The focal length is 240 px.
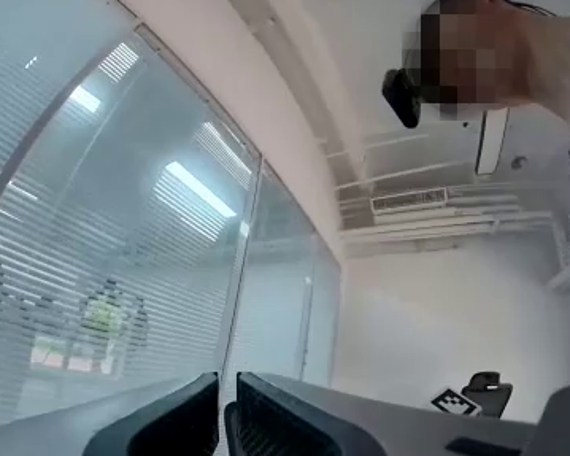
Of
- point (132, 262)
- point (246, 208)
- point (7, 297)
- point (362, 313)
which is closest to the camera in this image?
point (7, 297)

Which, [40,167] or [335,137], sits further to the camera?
[335,137]

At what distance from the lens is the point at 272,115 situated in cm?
179.3

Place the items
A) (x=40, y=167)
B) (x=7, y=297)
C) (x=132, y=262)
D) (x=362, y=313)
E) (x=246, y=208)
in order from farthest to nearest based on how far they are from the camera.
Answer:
(x=362, y=313)
(x=246, y=208)
(x=132, y=262)
(x=40, y=167)
(x=7, y=297)

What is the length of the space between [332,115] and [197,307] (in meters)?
2.241

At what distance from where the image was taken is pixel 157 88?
0.848 metres

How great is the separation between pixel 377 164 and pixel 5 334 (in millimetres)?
3228

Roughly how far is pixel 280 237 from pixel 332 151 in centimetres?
166.2

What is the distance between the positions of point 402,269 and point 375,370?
128.5 cm

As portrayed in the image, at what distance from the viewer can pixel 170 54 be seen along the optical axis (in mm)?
928

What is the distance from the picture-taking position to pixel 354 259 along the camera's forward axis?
3262 mm

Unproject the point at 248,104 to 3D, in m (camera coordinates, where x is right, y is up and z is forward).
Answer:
(-0.207, 0.811, 1.491)

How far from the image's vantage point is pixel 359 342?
8.604ft

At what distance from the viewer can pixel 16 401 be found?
24.5 cm

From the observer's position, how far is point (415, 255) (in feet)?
10.072

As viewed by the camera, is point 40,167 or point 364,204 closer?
point 40,167

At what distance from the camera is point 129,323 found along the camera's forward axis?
23.73 inches

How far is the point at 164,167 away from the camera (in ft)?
2.732

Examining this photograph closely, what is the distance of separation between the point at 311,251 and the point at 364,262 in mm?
1377

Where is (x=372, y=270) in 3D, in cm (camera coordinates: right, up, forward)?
(114.1, -53.1, 310.6)

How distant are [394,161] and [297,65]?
1490mm

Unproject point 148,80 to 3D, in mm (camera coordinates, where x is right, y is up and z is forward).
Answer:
(-515, 627, 807)

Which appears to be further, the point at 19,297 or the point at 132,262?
the point at 132,262
